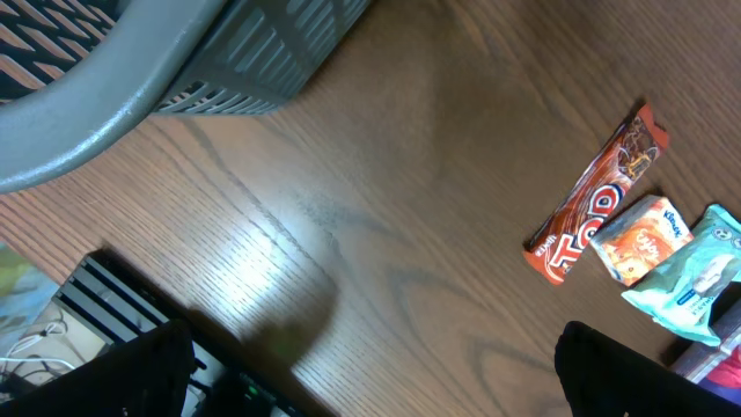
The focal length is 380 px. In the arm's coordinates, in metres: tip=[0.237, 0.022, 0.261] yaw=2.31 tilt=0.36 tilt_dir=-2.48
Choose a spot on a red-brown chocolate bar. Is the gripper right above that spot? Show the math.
Red-brown chocolate bar: pixel (637, 144)
Going straight down, the gripper lands at: (364, 216)
Gap right in the picture ≈ 0.245 m
Gap up in the picture ≈ 0.070 m
Picture right, in the arm's axes = (cos(yaw), sin(yaw)) = (cos(2.31), sin(2.31)) = (-0.674, 0.739)
Picture up, in the arm's axes = (-sin(yaw), cos(yaw)) = (-0.739, -0.674)
Move = gap right · picture right + gap up · picture up = 0.245 · (-0.674, 0.739) + 0.070 · (-0.739, -0.674) = (-0.217, 0.134) m
Target = tip + move = (0.237, 0.022) + (-0.217, 0.134) = (0.020, 0.156) m
Distance to move = √((-0.217)² + 0.134²) = 0.255 m
Lined up (within 0.02 m)? 0.255 ≥ 0.02, so no
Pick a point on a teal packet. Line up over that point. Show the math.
Teal packet: pixel (675, 294)
Going straight down, the gripper lands at: (364, 216)
Gap right in the picture ≈ 0.281 m
Gap up in the picture ≈ -0.066 m
Picture right, in the arm's axes = (cos(yaw), sin(yaw)) = (cos(2.31), sin(2.31)) = (-0.674, 0.739)
Picture up, in the arm's axes = (-sin(yaw), cos(yaw)) = (-0.739, -0.674)
Move = gap right · picture right + gap up · picture up = 0.281 · (-0.674, 0.739) + (-0.066) · (-0.739, -0.674) = (-0.141, 0.252) m
Target = tip + move = (0.237, 0.022) + (-0.141, 0.252) = (0.096, 0.274) m
Distance to move = √((-0.141)² + 0.252²) = 0.289 m
Already lined up (within 0.02 m)? 0.289 ≥ 0.02, so no
